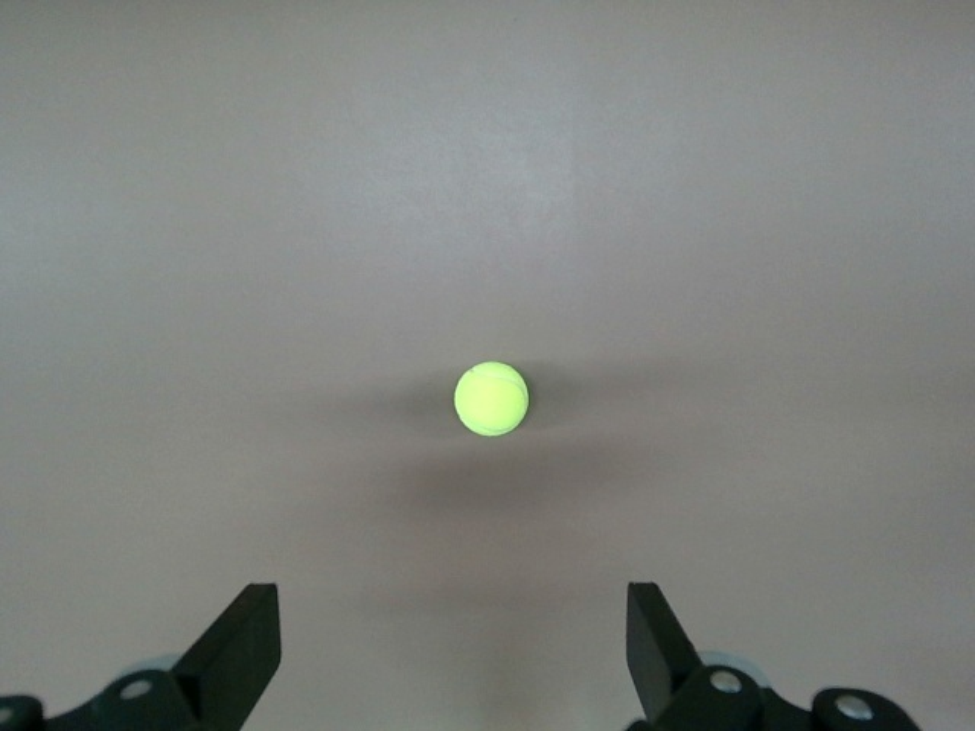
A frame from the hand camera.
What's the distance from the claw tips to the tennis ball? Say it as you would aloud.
Thirty-two centimetres
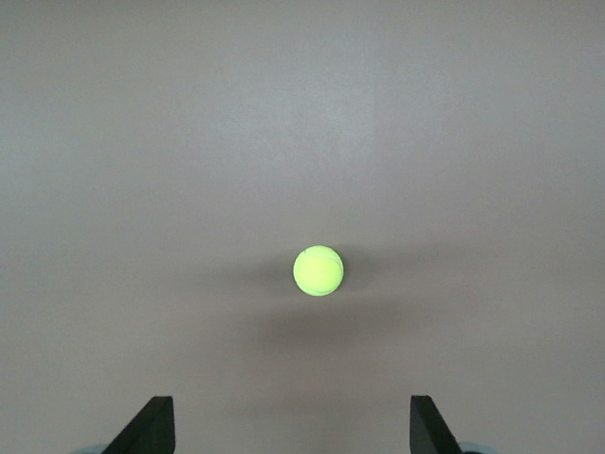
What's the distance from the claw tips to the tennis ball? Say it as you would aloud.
Thirty-two centimetres
